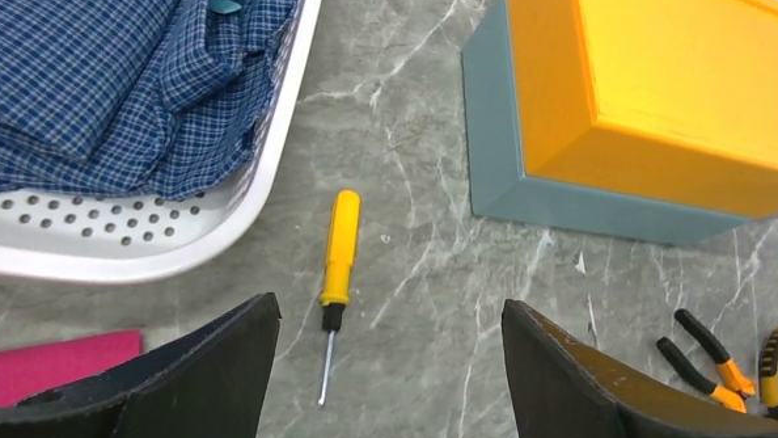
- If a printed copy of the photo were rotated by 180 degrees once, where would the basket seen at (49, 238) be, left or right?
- Right.
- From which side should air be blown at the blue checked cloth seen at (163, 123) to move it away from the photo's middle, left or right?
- Right.
